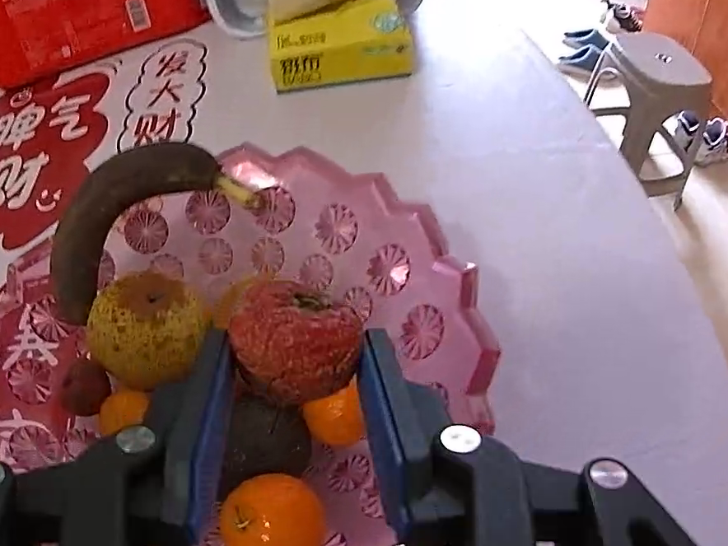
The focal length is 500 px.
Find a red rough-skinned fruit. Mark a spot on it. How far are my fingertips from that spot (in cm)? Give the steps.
Where the fingertips would meet: pixel (299, 350), depth ≈ 12.9 cm
Red rough-skinned fruit: pixel (296, 340), depth ≈ 10.8 cm
Forward = object depth − fingertip depth = 10.8 − 12.9 = -2.1 cm
Right of the fingertips ≈ -0.1 cm
Down from the fingertips ≈ -0.8 cm
Straight-line distance = √(forward² + right² + down²) = √((-2.1)² + (-0.1)² + (-0.8)²) = 2.2 cm
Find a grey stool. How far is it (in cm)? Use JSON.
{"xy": [655, 81], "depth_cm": 94.9}
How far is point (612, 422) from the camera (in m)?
0.234
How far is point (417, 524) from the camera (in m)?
0.066
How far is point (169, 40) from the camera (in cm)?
59.0
